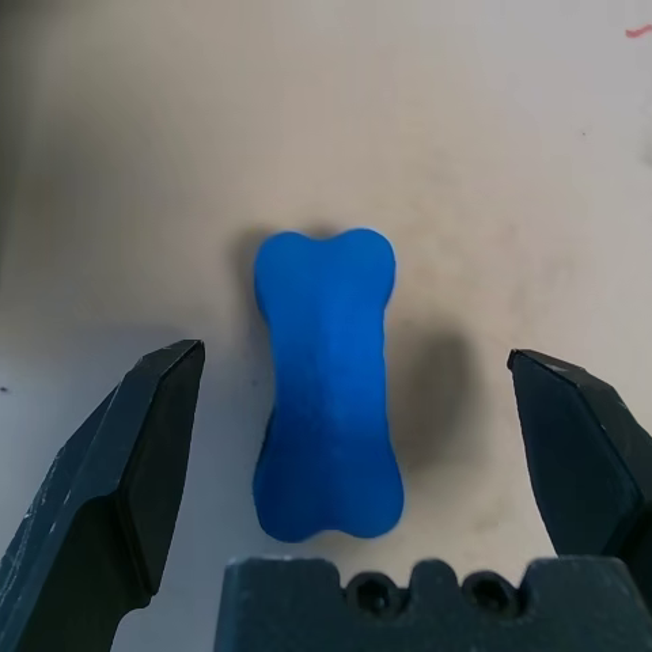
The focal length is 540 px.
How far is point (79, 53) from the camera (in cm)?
14.5
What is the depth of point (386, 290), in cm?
12.1
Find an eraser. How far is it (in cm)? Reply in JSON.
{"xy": [328, 386], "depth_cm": 11.5}
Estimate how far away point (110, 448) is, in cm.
7.9
